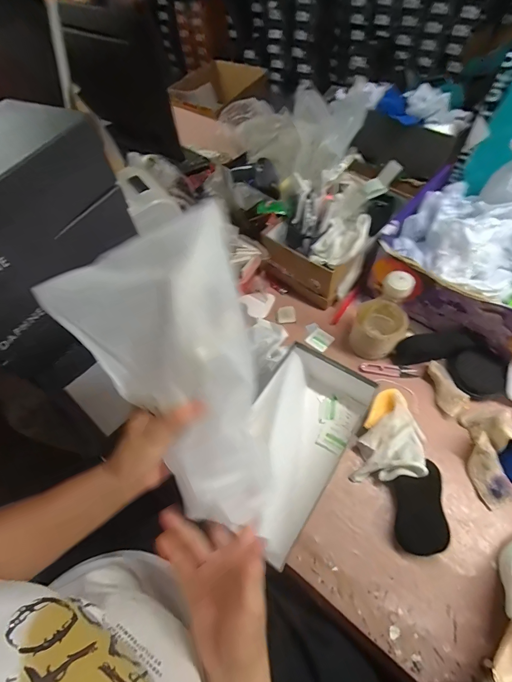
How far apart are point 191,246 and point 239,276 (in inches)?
15.29

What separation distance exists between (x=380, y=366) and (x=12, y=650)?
1.950 feet

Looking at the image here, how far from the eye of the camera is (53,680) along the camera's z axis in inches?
8.12

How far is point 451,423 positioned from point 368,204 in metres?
0.490

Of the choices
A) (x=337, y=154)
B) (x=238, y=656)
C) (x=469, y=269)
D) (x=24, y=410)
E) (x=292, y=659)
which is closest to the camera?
(x=238, y=656)

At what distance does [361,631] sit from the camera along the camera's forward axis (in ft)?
1.426

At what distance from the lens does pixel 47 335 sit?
49.0 centimetres

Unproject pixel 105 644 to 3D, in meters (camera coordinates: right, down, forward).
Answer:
(-0.113, 0.228, 0.249)

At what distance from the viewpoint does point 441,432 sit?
22.13 inches

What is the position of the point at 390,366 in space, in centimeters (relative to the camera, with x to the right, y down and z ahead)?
(25.5, 4.8, 62.9)

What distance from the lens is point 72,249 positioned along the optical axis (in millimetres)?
478

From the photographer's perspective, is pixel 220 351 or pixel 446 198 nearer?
pixel 220 351

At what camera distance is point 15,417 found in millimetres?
1002

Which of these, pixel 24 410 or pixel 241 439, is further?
pixel 24 410

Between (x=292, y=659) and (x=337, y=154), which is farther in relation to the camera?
(x=337, y=154)

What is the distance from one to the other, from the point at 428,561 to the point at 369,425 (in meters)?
0.197

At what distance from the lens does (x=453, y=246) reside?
1.924 ft

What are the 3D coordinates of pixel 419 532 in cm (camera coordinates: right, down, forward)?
(23.8, 27.9, 48.3)

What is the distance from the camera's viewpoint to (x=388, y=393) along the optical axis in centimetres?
57.6

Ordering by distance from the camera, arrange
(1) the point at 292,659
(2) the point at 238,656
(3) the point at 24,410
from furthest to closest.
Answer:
(3) the point at 24,410, (1) the point at 292,659, (2) the point at 238,656

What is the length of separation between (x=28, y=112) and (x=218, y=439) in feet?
1.626

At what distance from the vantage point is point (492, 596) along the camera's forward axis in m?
0.445

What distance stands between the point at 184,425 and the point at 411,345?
0.454 m
